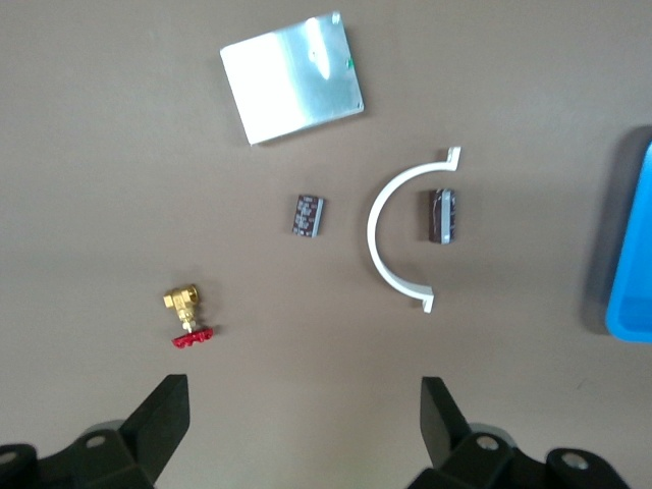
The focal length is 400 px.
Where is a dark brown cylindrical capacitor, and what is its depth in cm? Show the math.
Location: (442, 199)
Edges: (442, 189), (442, 243)
Span in pixels = 243 - 189 = 54 px
Physical span: about 6.2 cm
Depth = focal length * physical span / span in pixels = 400 * 6.2 / 54 = 45.9 cm
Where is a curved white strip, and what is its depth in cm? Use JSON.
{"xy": [415, 290], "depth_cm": 48.7}
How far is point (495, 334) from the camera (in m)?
0.523
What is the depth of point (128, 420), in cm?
11.8
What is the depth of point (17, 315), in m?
0.527
